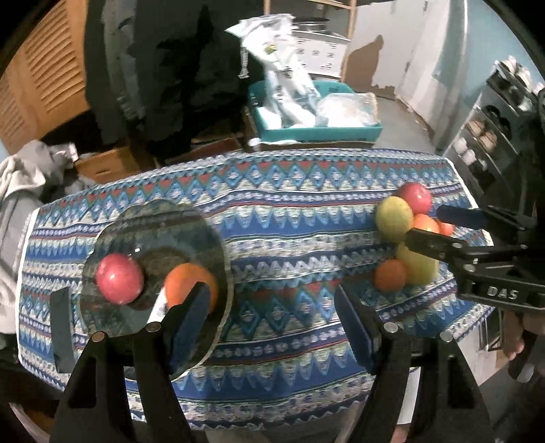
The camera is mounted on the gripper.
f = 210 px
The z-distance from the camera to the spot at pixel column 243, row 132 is 26.1 inches.
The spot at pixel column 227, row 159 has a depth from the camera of 13.3 inches.
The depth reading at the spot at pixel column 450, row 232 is 11.5 inches.
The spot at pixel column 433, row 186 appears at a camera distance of 14.8 inches.
